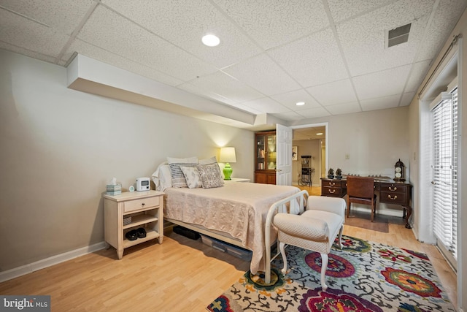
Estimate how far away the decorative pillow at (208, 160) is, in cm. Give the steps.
Edges: (198, 163), (217, 159)
True span ≈ 36.3 cm
Span in the image = √((217 − 198)² + (163 − 159)²) = 19 px
Focal length ≈ 200 px
Depth = focal length × true span / span in the image = 200 × 36.3 / 19 = 382.1 cm
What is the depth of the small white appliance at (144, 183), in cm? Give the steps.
Edges: (136, 184), (150, 184)
True span ≈ 21.3 cm
Span in the image = 150 − 136 = 14 px
Depth = focal length × true span / span in the image = 200 × 21.3 / 14 = 304.3 cm
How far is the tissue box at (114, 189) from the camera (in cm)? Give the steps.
Edges: (106, 189), (121, 189)
True span ≈ 20.3 cm
Span in the image = 121 − 106 = 15 px
Depth = focal length × true span / span in the image = 200 × 20.3 / 15 = 270.7 cm
